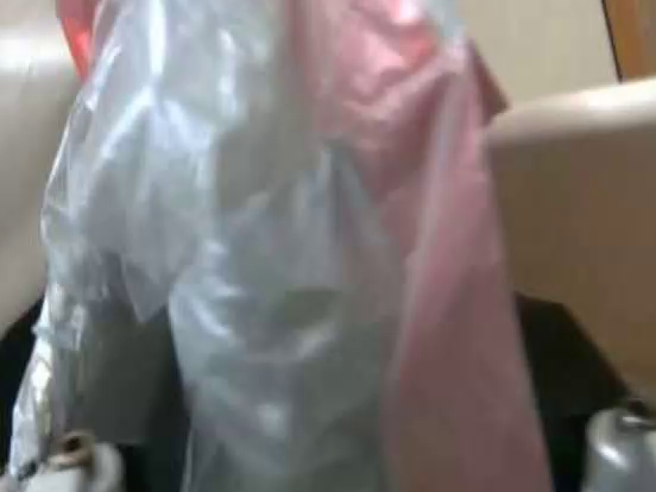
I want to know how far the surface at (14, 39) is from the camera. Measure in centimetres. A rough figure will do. Around 50 cm.
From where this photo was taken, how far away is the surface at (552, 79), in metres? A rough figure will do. About 0.34 m from the camera.
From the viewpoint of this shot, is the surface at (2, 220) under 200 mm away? no
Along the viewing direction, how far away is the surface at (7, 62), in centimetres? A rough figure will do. 48 cm, roughly.
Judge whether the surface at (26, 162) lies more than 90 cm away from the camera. no
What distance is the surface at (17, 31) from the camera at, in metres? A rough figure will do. It's 0.50 m away.
